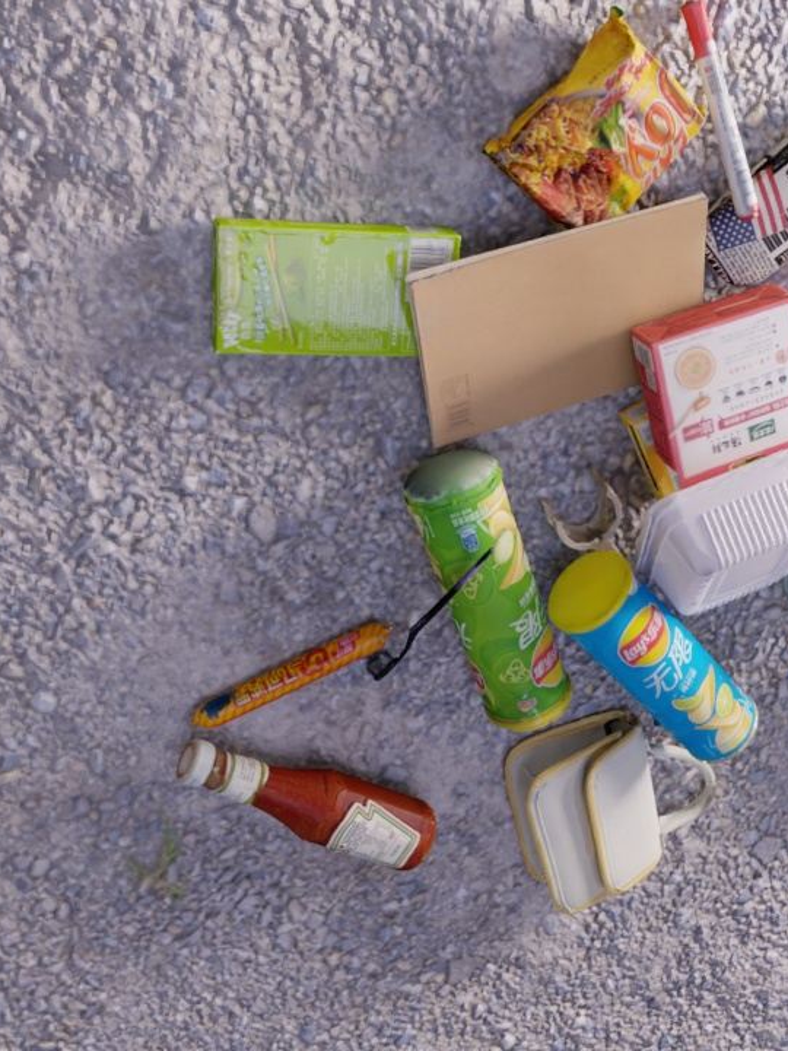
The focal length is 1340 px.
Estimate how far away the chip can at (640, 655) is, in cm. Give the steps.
Edge pixels: (565, 567), (745, 748)
Real span across the line of sight ≈ 19.9 cm
Apparent span = sqrt((745 - 565)^2 + (748 - 567)^2) = 255 px
Distance = focal length * real span / apparent span = 1340 * 19.9 / 255 = 104.6 cm
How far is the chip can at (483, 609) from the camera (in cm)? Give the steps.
Edge pixels: (442, 451), (535, 730)
Real span across the line of sight ≈ 21.7 cm
Apparent span = sqrt((535 - 442)^2 + (730 - 451)^2) = 294 px
Distance = focal length * real span / apparent span = 1340 * 21.7 / 294 = 98.9 cm
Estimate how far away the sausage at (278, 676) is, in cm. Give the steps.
Edge pixels: (190, 722), (389, 628)
Real span across the line of sight ≈ 16.3 cm
Apparent span = sqrt((389 - 190)^2 + (722 - 628)^2) = 220 px
Distance = focal length * real span / apparent span = 1340 * 16.3 / 220 = 99.3 cm
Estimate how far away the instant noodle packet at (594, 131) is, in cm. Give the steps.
Edge pixels: (661, 62), (534, 201)
Real span across the line of sight ≈ 12.4 cm
Apparent span = sqrt((661 - 534)^2 + (201 - 62)^2) = 188 px
Distance = focal length * real span / apparent span = 1340 * 12.4 / 188 = 88.4 cm
